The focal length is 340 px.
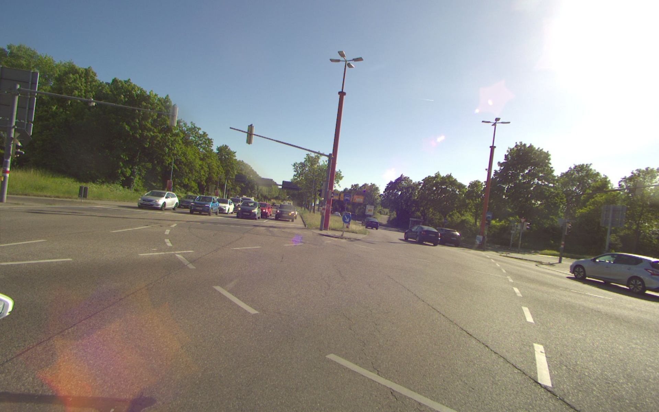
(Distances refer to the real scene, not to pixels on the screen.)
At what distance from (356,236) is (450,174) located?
151 ft

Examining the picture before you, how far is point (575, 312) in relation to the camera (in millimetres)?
7750

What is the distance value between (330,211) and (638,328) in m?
19.9

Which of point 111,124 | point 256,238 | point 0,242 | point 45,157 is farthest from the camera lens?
point 111,124

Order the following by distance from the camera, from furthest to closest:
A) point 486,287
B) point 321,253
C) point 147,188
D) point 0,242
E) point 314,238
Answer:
point 147,188
point 314,238
point 321,253
point 486,287
point 0,242

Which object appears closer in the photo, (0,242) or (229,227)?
(0,242)

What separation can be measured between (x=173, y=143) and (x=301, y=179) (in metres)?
26.5

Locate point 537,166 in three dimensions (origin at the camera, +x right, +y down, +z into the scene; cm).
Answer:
(2773, -633, 4550)

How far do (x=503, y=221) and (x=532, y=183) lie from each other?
616cm

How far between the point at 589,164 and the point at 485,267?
6334 centimetres

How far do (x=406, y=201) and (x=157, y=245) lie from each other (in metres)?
68.1

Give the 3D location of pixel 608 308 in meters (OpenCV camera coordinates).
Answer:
(7.33, 2.38, 8.97)

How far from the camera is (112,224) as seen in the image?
44.3 feet

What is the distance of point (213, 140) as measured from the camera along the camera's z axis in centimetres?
6612

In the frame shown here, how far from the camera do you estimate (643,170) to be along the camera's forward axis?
136ft

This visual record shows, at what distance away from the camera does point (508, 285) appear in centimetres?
1045

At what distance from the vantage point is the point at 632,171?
41316 millimetres

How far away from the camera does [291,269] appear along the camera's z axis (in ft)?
27.2

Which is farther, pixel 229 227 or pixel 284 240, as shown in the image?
pixel 229 227

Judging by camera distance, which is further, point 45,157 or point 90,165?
point 90,165

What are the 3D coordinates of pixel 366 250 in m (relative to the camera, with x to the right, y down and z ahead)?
(1.63, 1.53, 15.49)

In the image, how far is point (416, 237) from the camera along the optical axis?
27280 mm

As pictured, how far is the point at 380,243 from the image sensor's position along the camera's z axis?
20.9 meters
